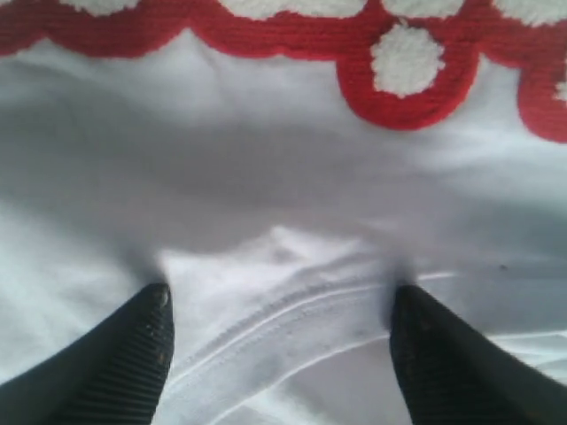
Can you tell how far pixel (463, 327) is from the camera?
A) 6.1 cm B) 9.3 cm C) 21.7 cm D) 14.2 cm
B
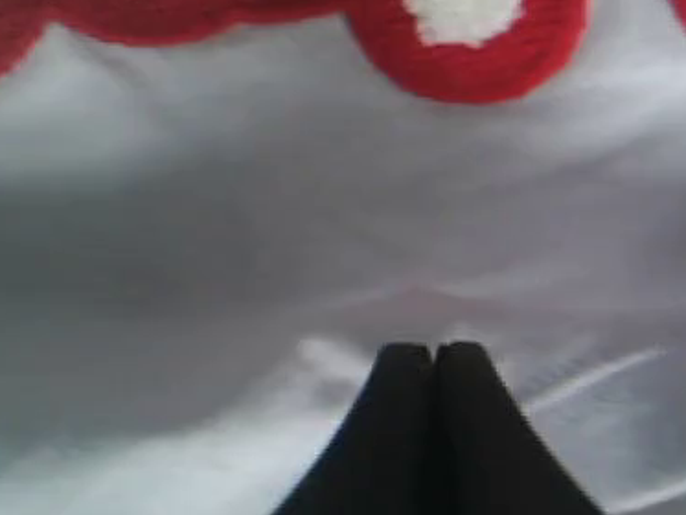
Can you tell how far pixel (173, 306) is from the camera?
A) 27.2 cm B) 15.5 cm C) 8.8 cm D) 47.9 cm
B
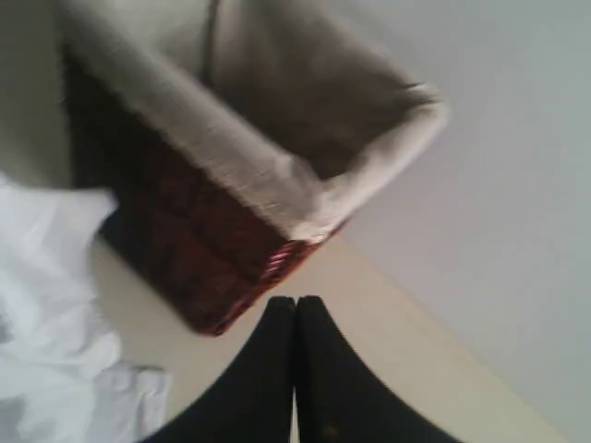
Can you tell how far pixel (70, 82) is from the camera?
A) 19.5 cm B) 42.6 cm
B
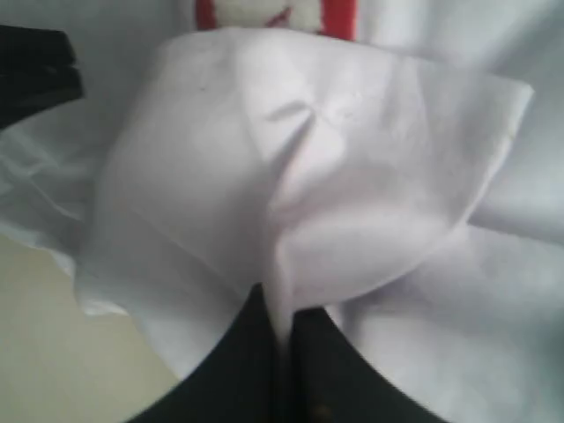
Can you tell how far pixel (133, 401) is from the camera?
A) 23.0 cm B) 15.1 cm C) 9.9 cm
A
